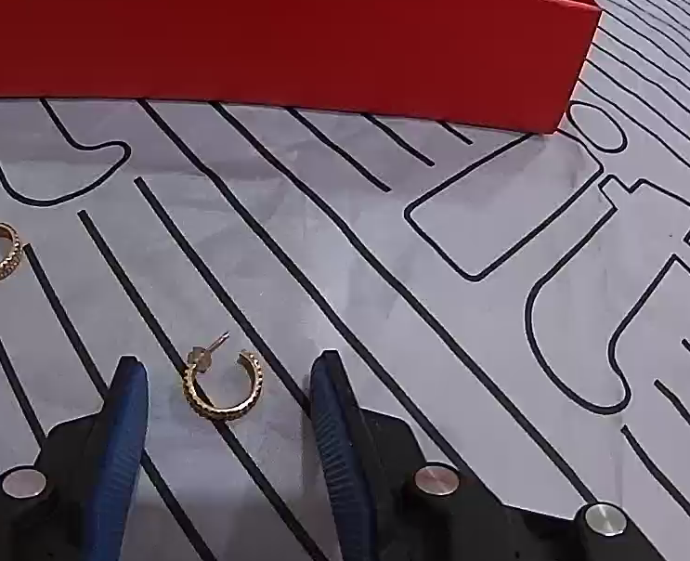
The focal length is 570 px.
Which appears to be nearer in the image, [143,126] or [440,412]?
[440,412]

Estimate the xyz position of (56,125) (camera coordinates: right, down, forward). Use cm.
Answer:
(-9.3, -5.0, 16.6)

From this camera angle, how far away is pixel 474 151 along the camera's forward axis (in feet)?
0.580

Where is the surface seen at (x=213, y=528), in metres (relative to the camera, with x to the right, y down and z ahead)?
(-0.025, 0.052, 0.110)

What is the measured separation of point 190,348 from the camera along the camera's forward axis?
13.1 centimetres

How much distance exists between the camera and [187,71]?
0.544 feet

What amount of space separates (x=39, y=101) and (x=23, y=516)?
0.515ft

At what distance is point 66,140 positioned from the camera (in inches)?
6.43

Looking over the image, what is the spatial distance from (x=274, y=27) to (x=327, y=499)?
0.125 m

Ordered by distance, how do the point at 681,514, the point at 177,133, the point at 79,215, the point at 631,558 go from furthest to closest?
the point at 177,133 → the point at 79,215 → the point at 681,514 → the point at 631,558

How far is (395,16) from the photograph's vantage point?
0.488ft

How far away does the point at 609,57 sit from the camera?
8.84 inches

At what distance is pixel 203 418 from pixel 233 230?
0.171ft

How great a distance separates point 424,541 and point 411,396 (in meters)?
0.057

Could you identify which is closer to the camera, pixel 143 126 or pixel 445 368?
pixel 445 368

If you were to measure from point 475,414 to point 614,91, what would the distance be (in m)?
0.155

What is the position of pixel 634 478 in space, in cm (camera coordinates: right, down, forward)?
(7.3, 4.9, 12.4)

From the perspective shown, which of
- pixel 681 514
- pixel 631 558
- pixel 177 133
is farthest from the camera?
pixel 177 133

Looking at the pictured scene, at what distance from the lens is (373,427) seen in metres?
0.098

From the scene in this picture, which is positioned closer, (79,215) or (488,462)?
(488,462)

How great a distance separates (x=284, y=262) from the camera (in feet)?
0.484

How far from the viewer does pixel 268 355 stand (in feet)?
0.436

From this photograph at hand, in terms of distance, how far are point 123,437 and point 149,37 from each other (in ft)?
0.390
